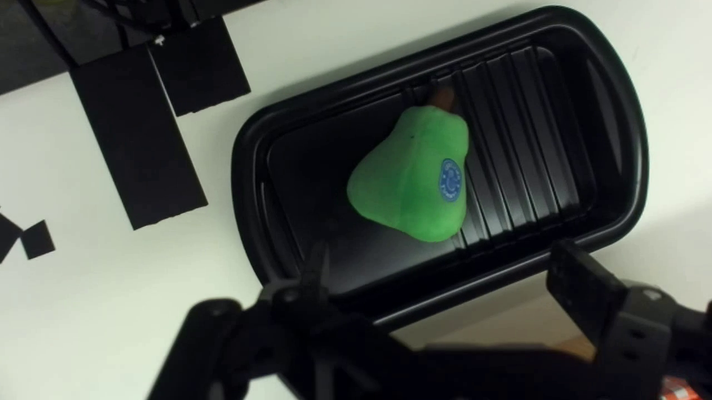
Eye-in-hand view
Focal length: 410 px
Operator: Tell me: the pear or the black tray, which is nearer the camera? Tell me briefly.
Robot: Should be the pear.
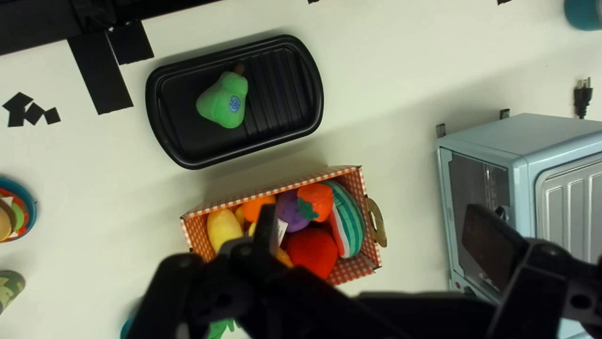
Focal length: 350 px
Operator: Tell me: the green pear or the black tray, which is nearer the camera? Tell me briefly.
Robot: Should be the green pear.
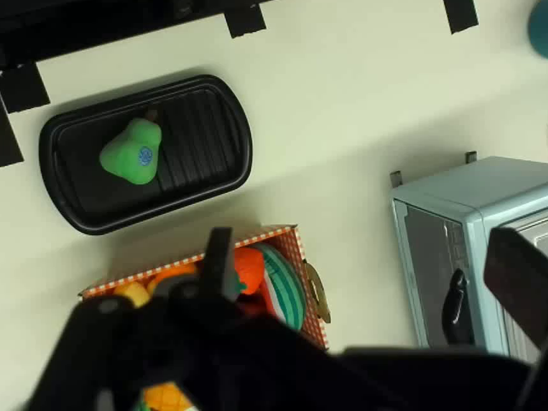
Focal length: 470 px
Operator: Tell me: the green pear or the counter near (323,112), which is nearer the camera? Tell me briefly.
Robot: Should be the green pear.
